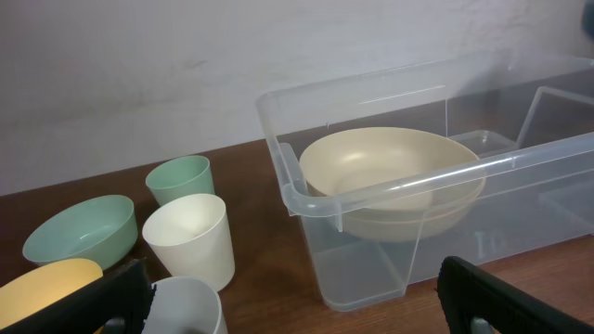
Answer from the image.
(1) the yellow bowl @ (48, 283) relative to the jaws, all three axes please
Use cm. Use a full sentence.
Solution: Move 25.2 cm to the left, 16.6 cm down and 14.8 cm forward.
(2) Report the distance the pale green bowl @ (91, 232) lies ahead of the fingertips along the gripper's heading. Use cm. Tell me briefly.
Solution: About 26.2 cm, forward only.
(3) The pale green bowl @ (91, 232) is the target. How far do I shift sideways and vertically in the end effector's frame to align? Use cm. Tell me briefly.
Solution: You'd move 28.7 cm to the left and 19.2 cm down.
